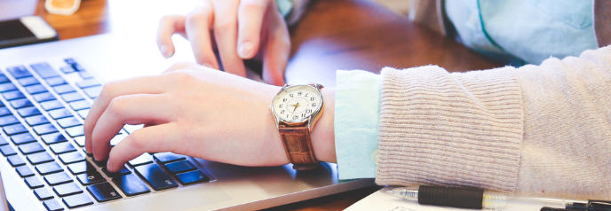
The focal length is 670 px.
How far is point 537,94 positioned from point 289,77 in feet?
1.00

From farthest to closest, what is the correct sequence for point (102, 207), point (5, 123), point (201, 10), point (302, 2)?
point (302, 2) > point (201, 10) > point (5, 123) > point (102, 207)

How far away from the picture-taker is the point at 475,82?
1.85 feet

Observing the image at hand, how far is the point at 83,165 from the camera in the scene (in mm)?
553

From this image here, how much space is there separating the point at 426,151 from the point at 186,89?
8.2 inches

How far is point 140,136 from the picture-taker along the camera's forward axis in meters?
0.54

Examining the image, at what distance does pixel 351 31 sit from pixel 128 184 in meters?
0.49

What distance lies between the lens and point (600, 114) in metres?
0.54

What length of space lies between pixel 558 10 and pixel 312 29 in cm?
32

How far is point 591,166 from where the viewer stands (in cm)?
53

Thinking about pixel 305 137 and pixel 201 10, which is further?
pixel 201 10

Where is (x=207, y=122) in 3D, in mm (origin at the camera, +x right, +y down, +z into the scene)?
(-82, 14, 558)

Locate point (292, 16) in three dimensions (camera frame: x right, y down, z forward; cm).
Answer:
(-2, -13, 95)

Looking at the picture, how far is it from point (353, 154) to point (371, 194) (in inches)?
1.4

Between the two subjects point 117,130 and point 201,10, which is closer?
point 117,130

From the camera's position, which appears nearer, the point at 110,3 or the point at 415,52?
the point at 415,52

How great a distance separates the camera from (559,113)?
0.54 m

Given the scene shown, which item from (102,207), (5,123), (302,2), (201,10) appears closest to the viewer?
(102,207)

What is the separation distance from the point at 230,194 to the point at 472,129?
0.19 metres

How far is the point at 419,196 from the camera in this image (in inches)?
20.5

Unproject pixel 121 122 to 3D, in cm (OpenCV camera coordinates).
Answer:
(-15, 1, 54)

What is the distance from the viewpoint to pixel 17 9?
3.32 feet

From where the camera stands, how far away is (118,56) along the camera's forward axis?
83 centimetres
